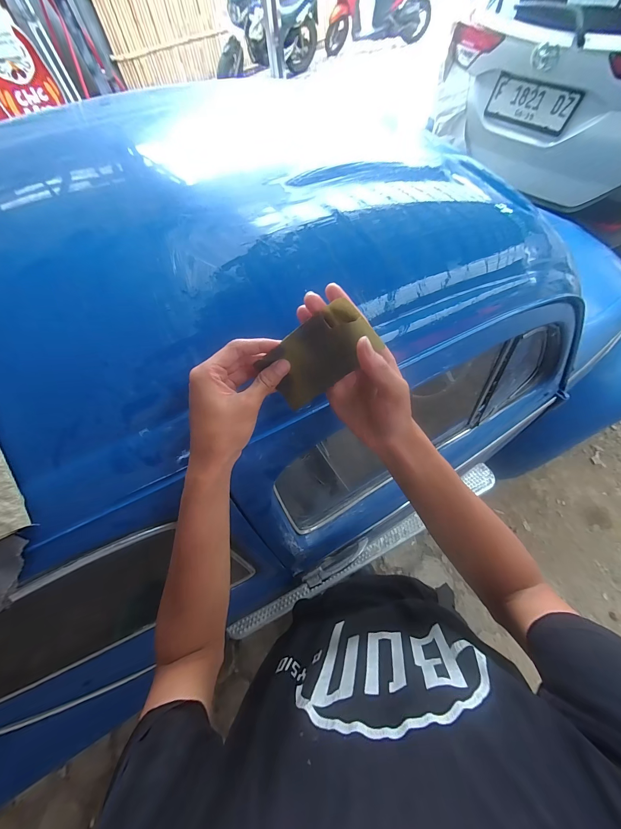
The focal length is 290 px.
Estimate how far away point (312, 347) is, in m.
0.274
